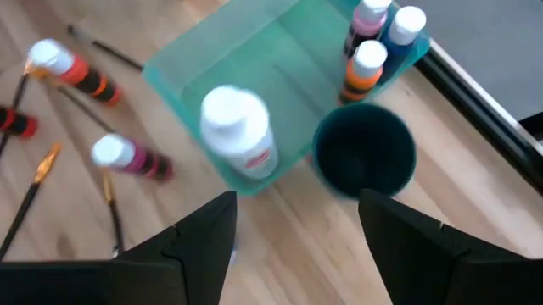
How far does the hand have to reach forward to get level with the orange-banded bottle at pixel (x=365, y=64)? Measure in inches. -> 6.2 in
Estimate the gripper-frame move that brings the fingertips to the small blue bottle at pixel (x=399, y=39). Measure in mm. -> right by 105 mm / up by 66 mm / forward by 184 mm
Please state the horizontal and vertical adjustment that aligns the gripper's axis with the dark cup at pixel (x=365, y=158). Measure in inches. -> right by 3.5 in / down by 2.2 in
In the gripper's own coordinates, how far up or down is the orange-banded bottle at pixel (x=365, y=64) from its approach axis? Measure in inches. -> up by 1.7 in
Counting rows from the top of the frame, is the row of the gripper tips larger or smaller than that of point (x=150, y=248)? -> smaller
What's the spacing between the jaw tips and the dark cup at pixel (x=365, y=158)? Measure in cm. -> 21.6 cm
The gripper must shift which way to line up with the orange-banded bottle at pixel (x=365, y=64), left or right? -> right
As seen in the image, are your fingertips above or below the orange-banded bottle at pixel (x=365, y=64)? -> below
